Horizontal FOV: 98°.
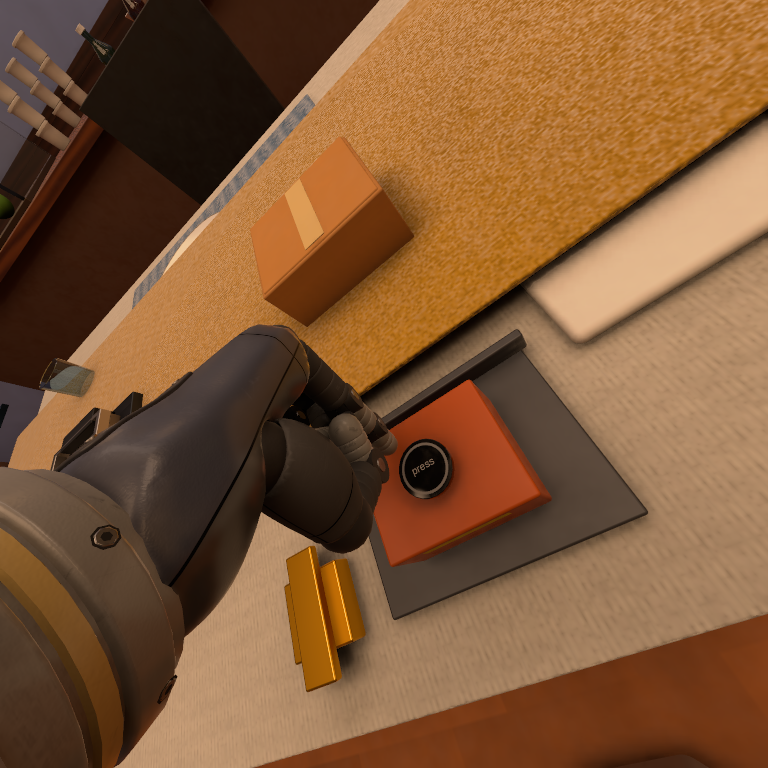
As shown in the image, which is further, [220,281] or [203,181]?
[203,181]

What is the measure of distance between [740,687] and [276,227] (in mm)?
1075

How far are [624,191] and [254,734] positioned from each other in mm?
504

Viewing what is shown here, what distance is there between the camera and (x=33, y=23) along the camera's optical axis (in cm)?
195.9

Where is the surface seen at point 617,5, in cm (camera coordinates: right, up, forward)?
(20.2, 32.7, 28.4)

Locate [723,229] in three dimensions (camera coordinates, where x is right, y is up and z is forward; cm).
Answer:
(20.8, 9.5, 20.2)

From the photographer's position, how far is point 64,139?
137.2 centimetres

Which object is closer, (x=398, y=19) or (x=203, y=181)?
(x=398, y=19)

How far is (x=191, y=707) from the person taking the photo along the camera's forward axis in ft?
1.034

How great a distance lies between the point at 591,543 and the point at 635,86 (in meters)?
0.332

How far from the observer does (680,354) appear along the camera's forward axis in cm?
20.4

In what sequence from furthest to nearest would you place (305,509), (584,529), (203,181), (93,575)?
(203,181) > (584,529) > (305,509) > (93,575)

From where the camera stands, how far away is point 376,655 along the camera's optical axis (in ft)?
0.790

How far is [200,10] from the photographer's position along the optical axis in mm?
898

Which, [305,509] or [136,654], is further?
[305,509]

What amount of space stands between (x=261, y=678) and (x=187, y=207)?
1.910 metres

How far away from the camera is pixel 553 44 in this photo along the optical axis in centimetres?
31.0

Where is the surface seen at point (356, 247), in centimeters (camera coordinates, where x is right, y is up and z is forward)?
(-2.6, 13.0, 31.2)

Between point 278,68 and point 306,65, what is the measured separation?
114mm

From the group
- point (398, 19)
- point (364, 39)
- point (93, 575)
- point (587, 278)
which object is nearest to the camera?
point (93, 575)

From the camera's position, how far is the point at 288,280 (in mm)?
315

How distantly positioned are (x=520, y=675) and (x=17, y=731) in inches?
9.37

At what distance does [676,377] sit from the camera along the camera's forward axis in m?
0.201
